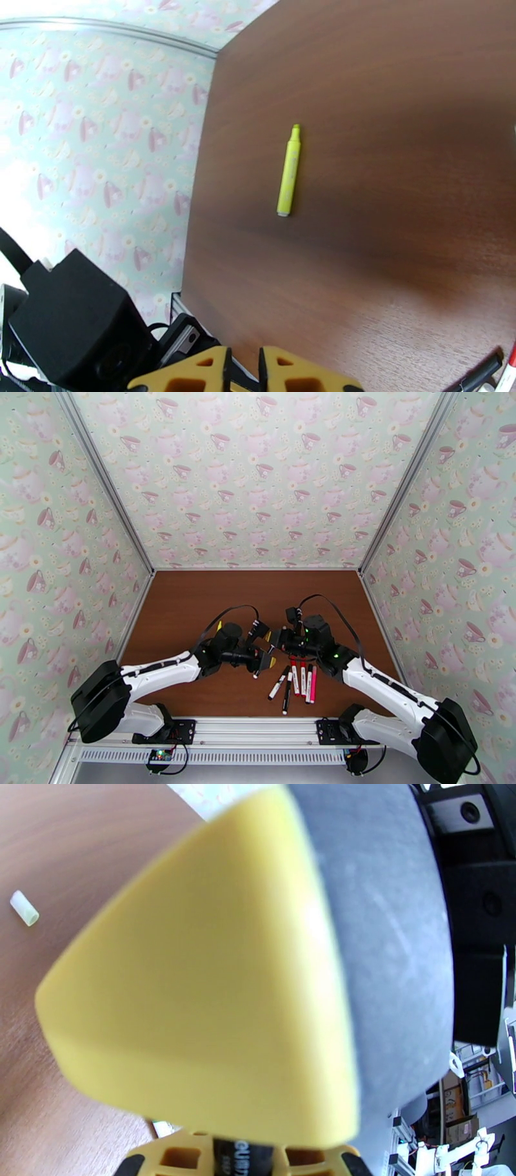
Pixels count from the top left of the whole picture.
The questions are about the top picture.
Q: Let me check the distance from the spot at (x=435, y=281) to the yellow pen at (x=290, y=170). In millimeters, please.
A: About 225 mm
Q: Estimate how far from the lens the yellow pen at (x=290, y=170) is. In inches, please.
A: About 13.6 in
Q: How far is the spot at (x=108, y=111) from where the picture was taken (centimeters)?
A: About 58.9 cm
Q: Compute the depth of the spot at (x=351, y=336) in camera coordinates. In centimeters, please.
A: About 24.6 cm
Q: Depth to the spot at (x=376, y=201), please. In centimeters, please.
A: About 24.4 cm
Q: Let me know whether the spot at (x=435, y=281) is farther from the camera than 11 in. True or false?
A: False
